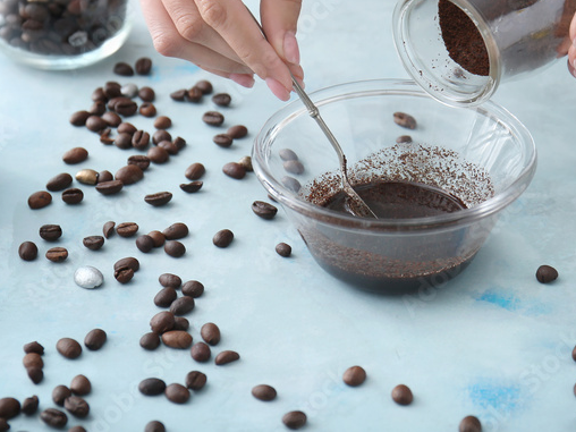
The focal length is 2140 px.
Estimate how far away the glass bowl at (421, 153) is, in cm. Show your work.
Endpoints: (254, 173), (534, 173)
Physical size ≈ 14.0 cm
Size in pixels = 534 - 254 = 280 px
Distance from the camera = focal length · physical size / size in pixels = 2140 · 14.0 / 280 = 107.0 cm
